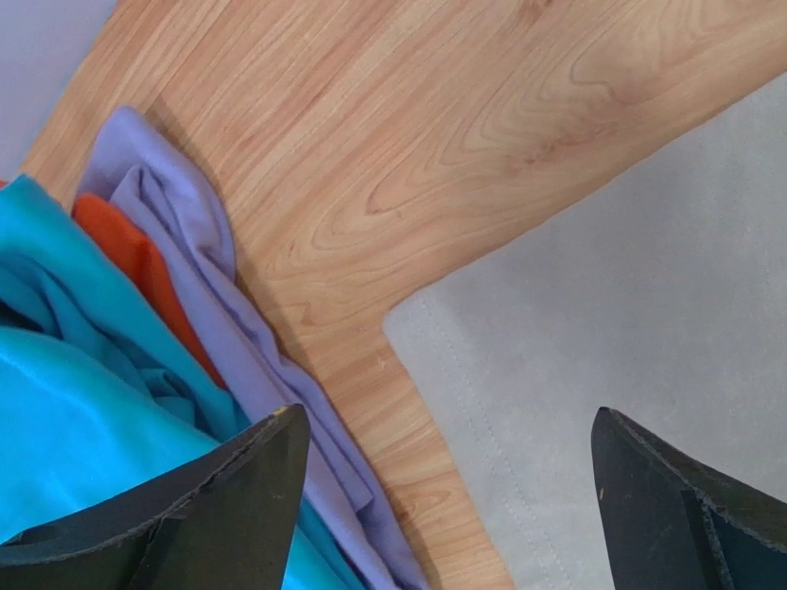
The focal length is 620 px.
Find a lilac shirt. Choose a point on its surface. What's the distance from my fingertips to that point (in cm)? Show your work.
Where the fingertips would meet: at (449, 424), depth ≈ 14.9 cm
Lilac shirt: at (144, 176), depth ≈ 25.6 cm
Forward = object depth − fingertip depth = 25.6 − 14.9 = 10.7 cm
Right of the fingertips ≈ -12.9 cm
Down from the fingertips ≈ -9.0 cm
Straight-line distance = √(forward² + right² + down²) = √(10.7² + (-12.9)² + (-9.0)²) = 19.0 cm
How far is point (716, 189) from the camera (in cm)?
16.7
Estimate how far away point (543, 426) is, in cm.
21.1
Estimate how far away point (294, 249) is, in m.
0.251
